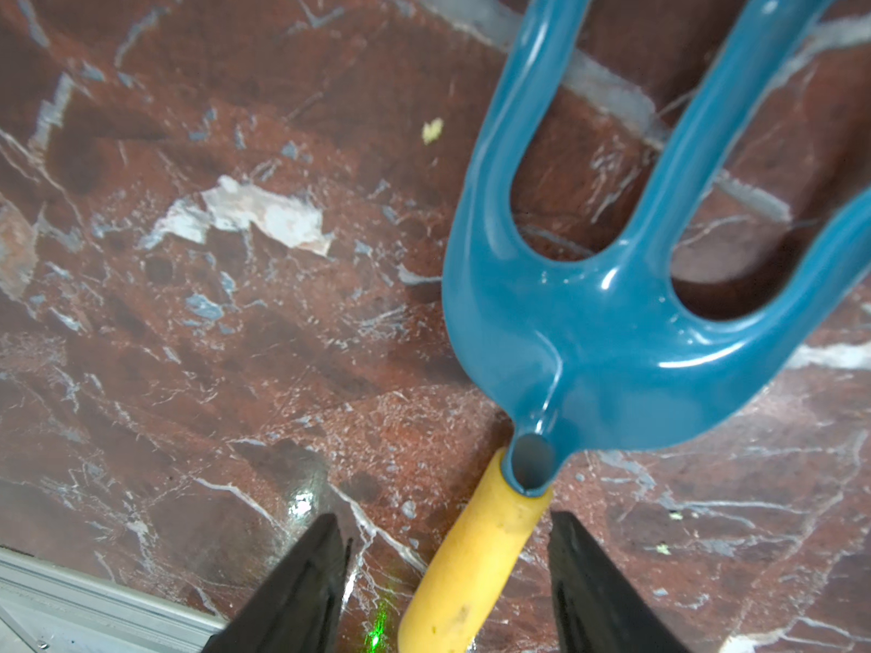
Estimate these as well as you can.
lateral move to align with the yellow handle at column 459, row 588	right: 0.4cm
